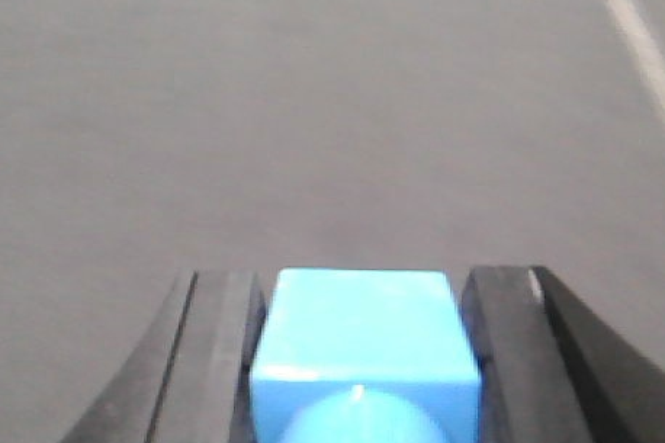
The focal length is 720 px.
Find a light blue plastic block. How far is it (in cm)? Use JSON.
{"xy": [365, 375], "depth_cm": 9.1}
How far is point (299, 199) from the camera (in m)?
0.596
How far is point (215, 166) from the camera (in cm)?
62.3
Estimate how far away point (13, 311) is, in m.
0.504
